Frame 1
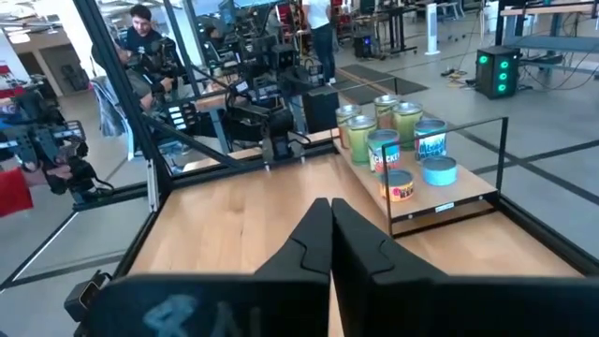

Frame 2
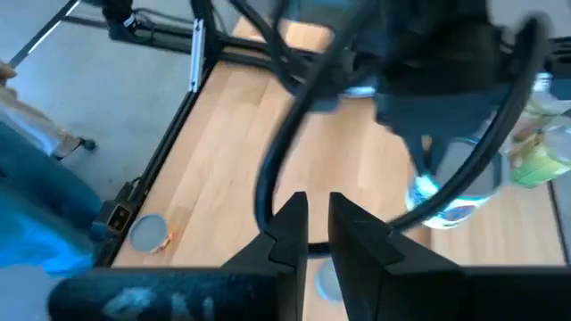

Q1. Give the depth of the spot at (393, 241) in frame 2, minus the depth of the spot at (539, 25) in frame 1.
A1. -3.39 m

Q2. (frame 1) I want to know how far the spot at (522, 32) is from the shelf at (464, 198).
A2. roughly 4.18 m

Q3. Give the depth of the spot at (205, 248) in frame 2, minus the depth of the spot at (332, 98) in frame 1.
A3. -2.12 m

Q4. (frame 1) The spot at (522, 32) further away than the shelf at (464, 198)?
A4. yes

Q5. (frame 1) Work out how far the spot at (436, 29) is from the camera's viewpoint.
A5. roughly 5.13 m

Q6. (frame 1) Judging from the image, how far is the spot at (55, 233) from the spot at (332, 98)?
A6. roughly 2.68 m

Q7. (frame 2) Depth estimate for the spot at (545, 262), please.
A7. roughly 0.45 m

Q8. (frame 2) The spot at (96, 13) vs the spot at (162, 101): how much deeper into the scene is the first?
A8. roughly 0.39 m

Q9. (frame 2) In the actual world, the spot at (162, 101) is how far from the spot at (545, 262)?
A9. roughly 1.74 m

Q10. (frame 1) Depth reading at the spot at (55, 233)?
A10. roughly 2.62 m

